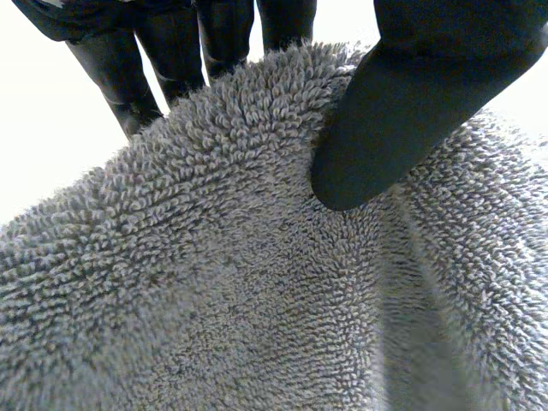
the spot at pixel x=2, y=123 z distance from camera: 49.6 centimetres.
depth reading for the spot at pixel x=51, y=70: 52.2 centimetres.
range to the spot at pixel x=33, y=61: 51.0 centimetres.
